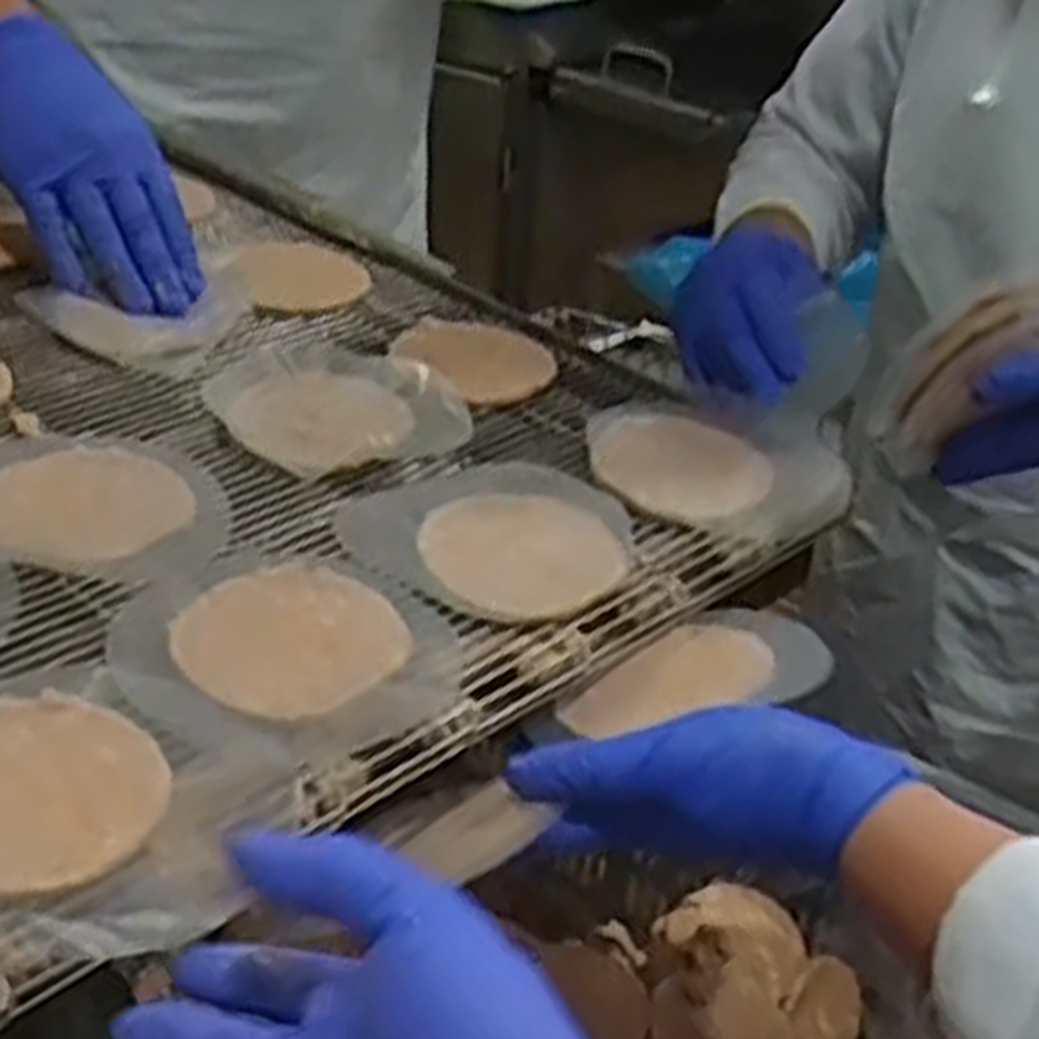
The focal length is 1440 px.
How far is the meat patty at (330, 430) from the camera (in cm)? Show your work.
Edges: (234, 439), (399, 395)
Actual size ≈ 7.9 cm
Size in the image = √((399 - 234)² + (439 - 395)²) = 171 px
Depth = focal length × actual size / size in the image = 1440 × 7.9 / 171 = 66.5 cm
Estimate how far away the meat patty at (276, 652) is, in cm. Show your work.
Edges: (167, 638), (413, 640)
Actual size ≈ 9.1 cm
Size in the image = √((413 - 167)² + (640 - 638)²) = 246 px
Depth = focal length × actual size / size in the image = 1440 × 9.1 / 246 = 53.3 cm
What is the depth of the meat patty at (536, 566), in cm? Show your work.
Edges: (421, 557), (630, 559)
Actual size ≈ 8.6 cm
Size in the image = √((630 - 421)² + (559 - 557)²) = 209 px
Depth = focal length × actual size / size in the image = 1440 × 8.6 / 209 = 59.3 cm
